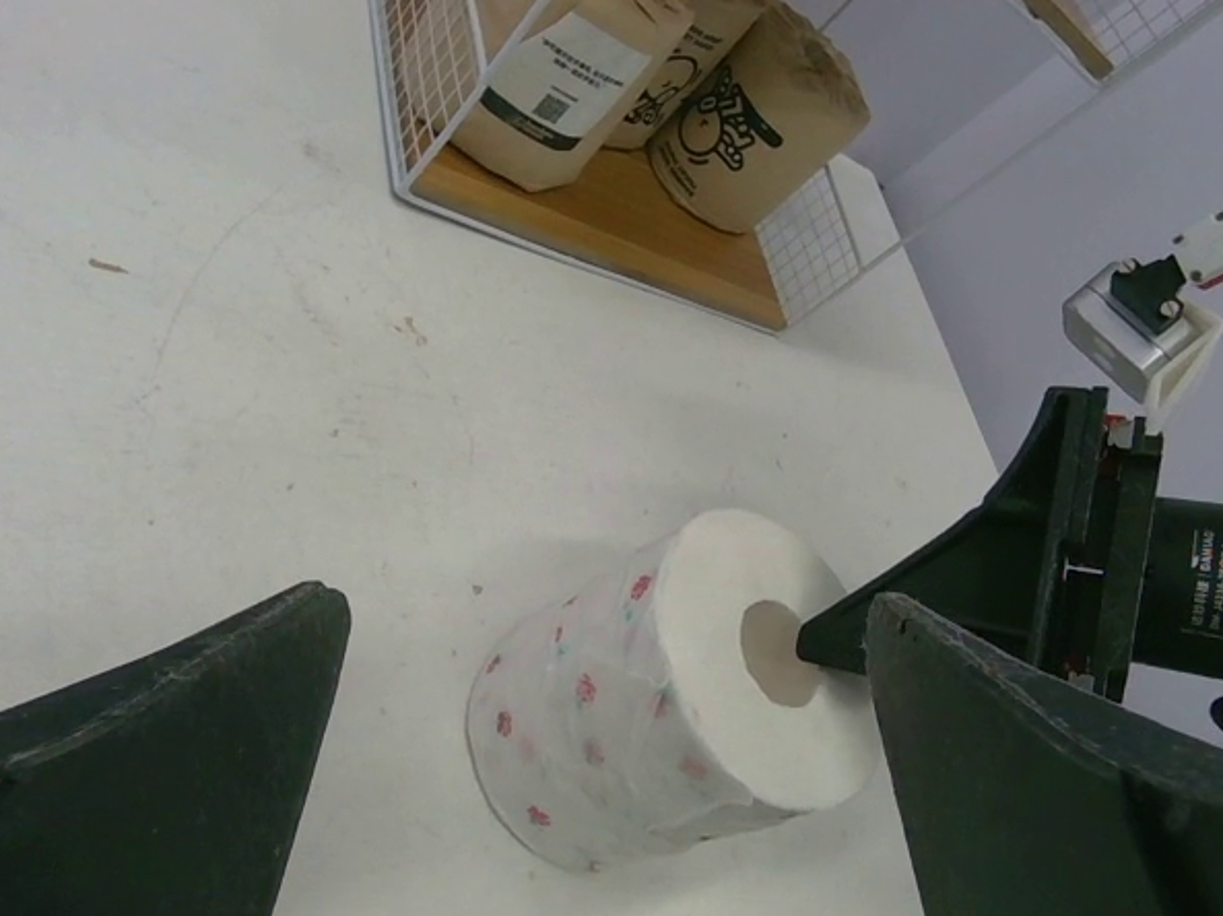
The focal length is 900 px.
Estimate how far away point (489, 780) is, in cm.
33.4
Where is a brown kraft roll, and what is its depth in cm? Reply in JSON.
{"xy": [774, 114], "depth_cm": 54.2}
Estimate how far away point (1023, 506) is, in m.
0.276
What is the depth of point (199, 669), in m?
0.102
